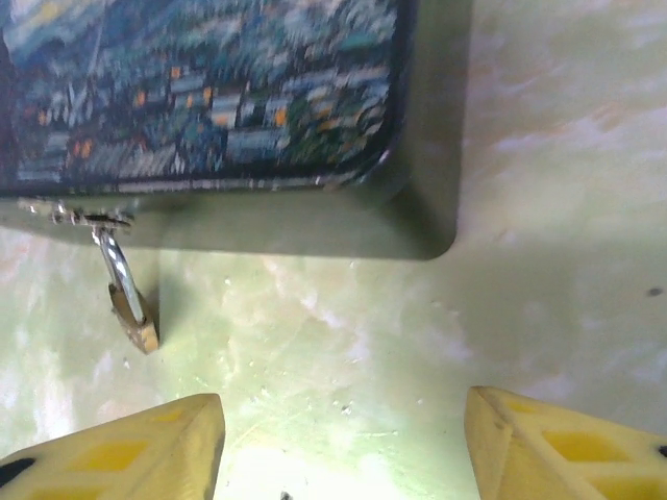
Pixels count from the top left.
Estimate depth: pixel column 202, row 113. In centimeters, please. A rough figure will do. Answer in a sentence.
=> The z-distance from the camera to pixel column 202, row 113 is 10 centimetres.
Which one is farther, camera-wise: pixel column 106, row 436 or pixel column 497, row 157? Answer in a sentence.
=> Of pixel column 106, row 436 and pixel column 497, row 157, the one sitting further away is pixel column 497, row 157.
How far from the camera would you say pixel column 400, row 41 is in centimeters? A rough figure will do. Answer in a sentence.
=> The camera sees pixel column 400, row 41 at a depth of 8 centimetres.
